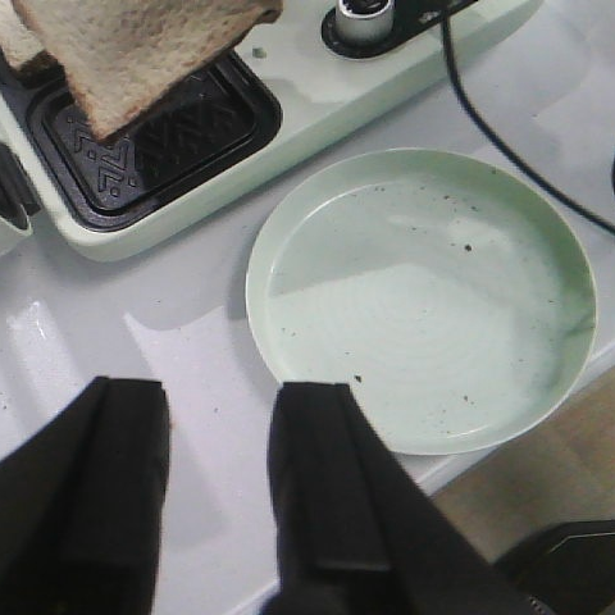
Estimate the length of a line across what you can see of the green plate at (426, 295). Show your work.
Real span ≈ 18.5 cm
Edges: (276, 208), (574, 385)
Span in the image = √((574 - 276)² + (385 - 208)²) = 347 px
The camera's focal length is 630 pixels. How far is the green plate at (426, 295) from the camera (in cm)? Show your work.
Distance = focal length · real span / span in the image = 630 · 18.5 / 347 = 33.6 cm
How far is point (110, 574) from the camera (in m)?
0.070
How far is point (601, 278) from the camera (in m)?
0.355
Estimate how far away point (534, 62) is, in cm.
42.6
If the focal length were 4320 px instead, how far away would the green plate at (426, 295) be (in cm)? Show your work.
Distance = focal length · real span / span in the image = 4320 · 18.5 / 347 = 230.3 cm
